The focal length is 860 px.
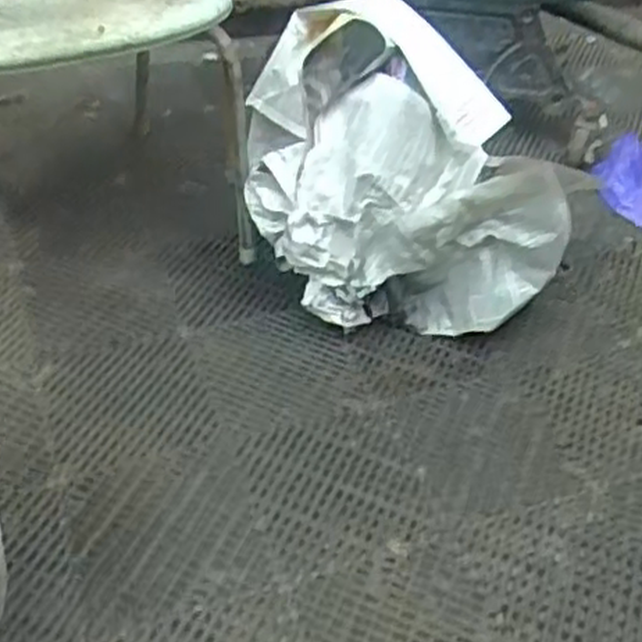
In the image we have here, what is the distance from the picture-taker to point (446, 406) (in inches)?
44.24

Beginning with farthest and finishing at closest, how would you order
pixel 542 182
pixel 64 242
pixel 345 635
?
1. pixel 64 242
2. pixel 542 182
3. pixel 345 635

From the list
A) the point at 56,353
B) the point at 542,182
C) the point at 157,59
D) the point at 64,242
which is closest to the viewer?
the point at 542,182

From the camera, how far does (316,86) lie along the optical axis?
106.4cm

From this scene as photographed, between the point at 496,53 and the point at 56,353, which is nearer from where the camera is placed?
the point at 56,353

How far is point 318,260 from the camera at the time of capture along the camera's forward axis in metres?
1.113

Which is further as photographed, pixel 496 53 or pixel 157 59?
pixel 157 59

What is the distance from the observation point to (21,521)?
945mm

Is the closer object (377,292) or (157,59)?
(377,292)

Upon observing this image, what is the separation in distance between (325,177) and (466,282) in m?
0.246

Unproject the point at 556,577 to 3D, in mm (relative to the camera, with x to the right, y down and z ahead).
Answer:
(257, 278, 959)

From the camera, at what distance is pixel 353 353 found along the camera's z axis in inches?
46.81

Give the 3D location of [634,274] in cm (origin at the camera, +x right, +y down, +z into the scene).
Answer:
(49.7, -7.4, 136.1)

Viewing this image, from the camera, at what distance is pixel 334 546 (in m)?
0.968

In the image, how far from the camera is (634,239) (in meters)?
1.414

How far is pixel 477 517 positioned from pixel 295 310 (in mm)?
386

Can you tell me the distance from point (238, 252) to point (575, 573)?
643 millimetres

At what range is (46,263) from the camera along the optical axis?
1342 millimetres

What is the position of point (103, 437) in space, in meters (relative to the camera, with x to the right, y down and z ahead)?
(-0.260, 0.138, 1.039)

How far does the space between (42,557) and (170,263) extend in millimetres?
528

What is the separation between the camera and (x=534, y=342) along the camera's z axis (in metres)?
1.224

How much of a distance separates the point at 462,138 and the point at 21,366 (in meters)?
0.627

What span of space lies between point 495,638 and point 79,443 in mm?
511
